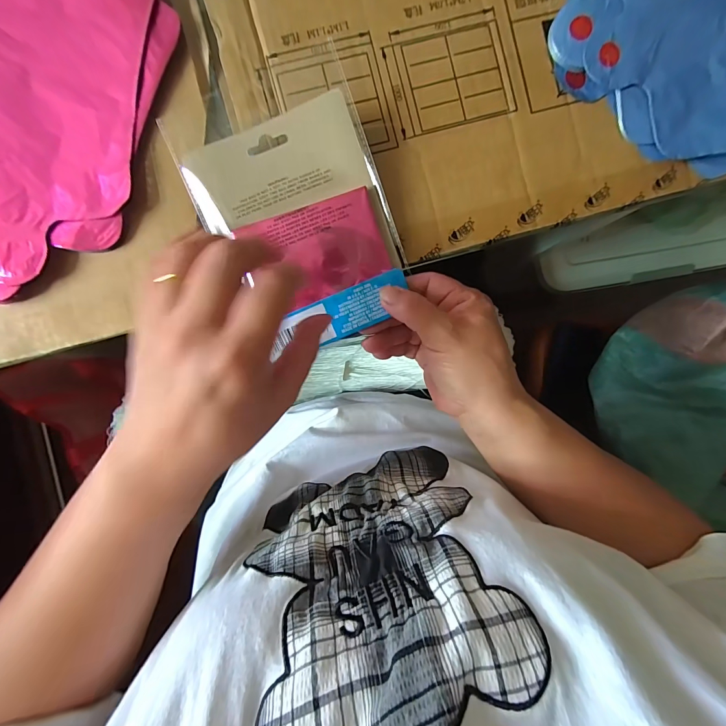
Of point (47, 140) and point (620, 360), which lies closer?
point (47, 140)

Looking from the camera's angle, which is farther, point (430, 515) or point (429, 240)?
point (429, 240)

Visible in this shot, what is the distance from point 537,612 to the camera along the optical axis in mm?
147

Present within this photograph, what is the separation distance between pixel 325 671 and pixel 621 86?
0.39 m

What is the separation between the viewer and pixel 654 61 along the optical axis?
255 mm

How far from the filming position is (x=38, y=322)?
248 millimetres

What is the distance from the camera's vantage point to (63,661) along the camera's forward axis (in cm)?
18.9

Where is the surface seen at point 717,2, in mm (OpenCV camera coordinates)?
(251, -256, 257)

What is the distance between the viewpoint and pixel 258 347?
6.40 inches

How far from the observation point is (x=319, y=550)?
19.4 centimetres

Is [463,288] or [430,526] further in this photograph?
[463,288]

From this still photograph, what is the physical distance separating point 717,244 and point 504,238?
2.360 feet

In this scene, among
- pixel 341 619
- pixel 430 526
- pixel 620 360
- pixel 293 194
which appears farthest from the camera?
pixel 620 360

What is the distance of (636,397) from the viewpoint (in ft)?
1.63

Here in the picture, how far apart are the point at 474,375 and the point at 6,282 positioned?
12.16 inches

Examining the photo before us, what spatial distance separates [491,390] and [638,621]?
123mm

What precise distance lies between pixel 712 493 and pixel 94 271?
2.273ft

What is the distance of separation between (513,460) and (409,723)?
16.4cm

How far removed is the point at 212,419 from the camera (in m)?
0.17

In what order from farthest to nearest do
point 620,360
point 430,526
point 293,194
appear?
point 620,360, point 293,194, point 430,526

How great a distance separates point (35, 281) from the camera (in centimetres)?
24.3

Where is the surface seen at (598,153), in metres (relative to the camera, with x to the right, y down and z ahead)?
(0.171, -0.152, 0.263)

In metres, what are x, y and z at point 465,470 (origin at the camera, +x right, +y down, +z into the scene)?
(0.077, 0.081, 0.272)
